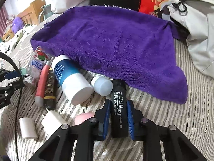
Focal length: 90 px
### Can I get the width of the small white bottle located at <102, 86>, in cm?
2.9 centimetres

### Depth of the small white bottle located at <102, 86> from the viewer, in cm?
11.3 centimetres

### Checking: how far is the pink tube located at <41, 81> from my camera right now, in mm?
119 millimetres

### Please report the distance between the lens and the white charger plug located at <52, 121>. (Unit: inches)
3.2 inches

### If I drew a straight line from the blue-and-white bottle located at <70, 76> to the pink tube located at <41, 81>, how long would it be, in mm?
73 millimetres

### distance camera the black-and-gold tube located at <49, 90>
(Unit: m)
0.117 metres

